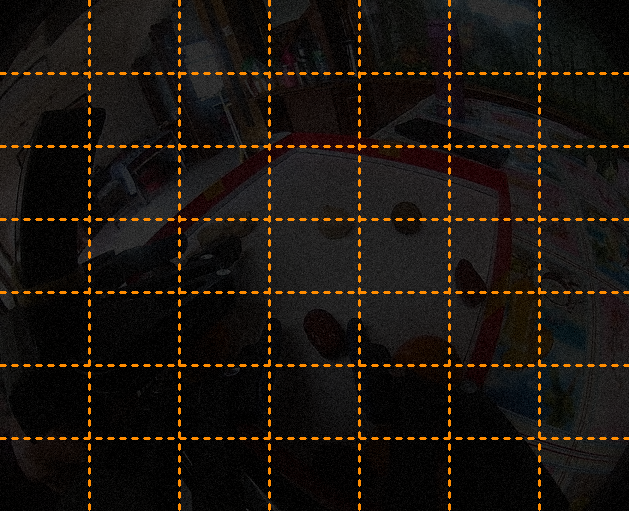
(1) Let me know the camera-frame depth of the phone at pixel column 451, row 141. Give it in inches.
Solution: about 10.0 inches
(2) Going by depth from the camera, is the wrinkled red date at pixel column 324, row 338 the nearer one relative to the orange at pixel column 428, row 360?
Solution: no
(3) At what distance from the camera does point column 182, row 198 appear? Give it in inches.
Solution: about 93.4 inches
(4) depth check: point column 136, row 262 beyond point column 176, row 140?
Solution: no
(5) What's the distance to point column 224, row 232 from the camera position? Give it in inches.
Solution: about 6.9 inches
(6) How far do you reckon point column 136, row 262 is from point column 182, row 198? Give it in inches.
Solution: about 106.4 inches
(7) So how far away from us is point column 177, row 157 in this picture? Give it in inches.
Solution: about 120.4 inches
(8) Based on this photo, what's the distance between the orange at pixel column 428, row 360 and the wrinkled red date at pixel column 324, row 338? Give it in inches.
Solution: about 2.0 inches
